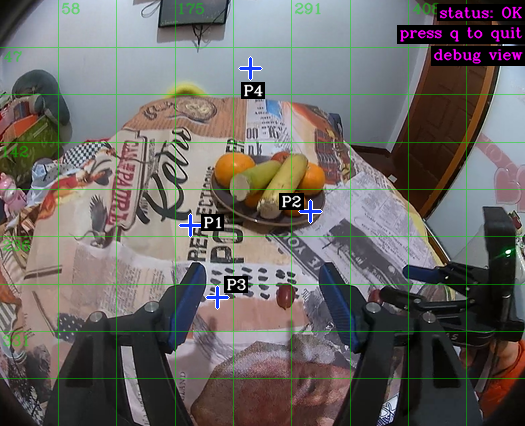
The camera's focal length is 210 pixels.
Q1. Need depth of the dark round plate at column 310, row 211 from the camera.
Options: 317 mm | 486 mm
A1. 317 mm

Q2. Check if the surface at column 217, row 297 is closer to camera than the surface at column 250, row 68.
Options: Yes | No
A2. Yes

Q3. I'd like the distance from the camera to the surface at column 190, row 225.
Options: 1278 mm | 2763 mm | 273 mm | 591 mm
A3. 273 mm

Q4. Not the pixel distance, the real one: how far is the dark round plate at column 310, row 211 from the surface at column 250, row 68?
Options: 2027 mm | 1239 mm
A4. 1239 mm

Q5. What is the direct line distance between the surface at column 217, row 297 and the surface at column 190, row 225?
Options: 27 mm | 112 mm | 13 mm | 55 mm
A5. 112 mm

